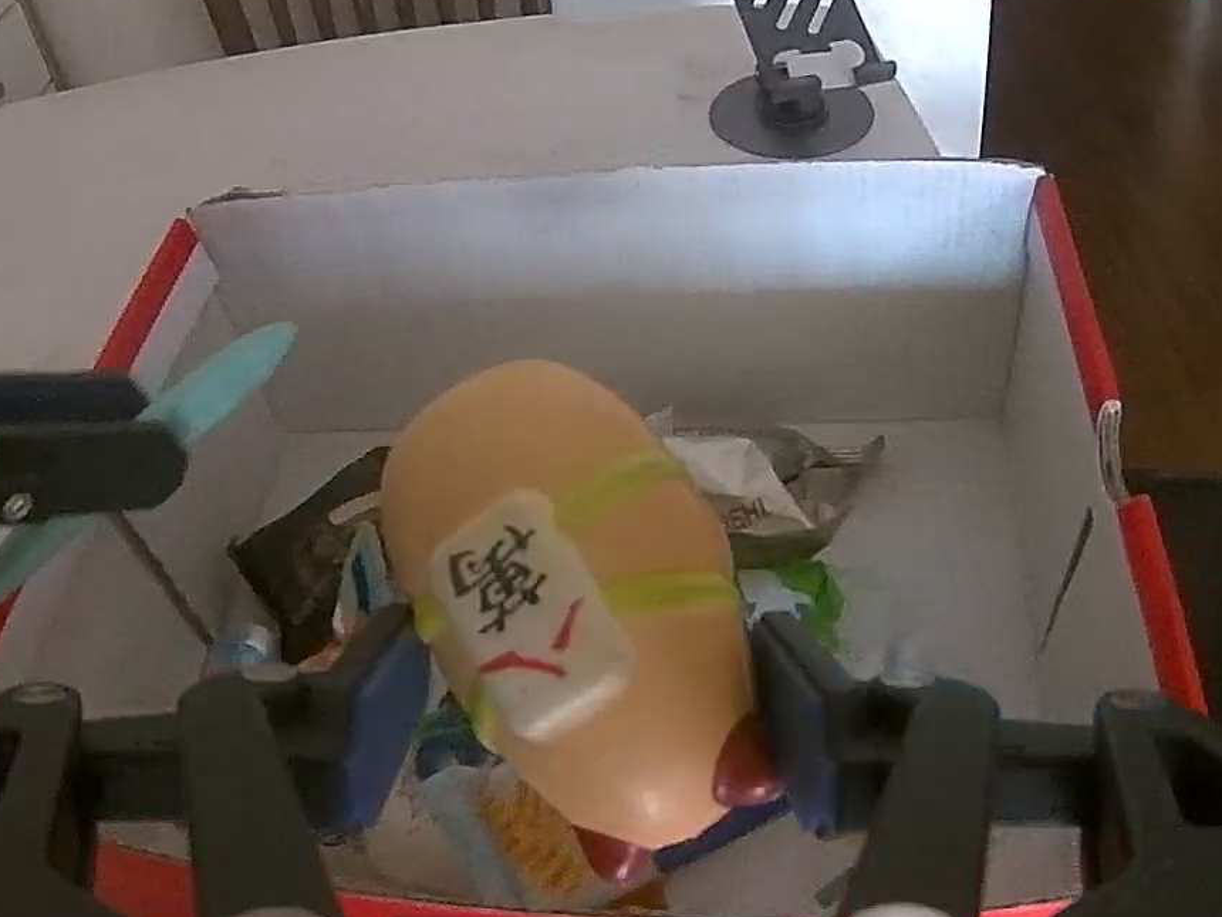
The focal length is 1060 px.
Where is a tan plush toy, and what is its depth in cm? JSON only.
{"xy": [557, 556], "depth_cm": 12.4}
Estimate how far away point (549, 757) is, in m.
0.120
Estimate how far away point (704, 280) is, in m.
0.335
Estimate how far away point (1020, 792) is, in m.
0.082
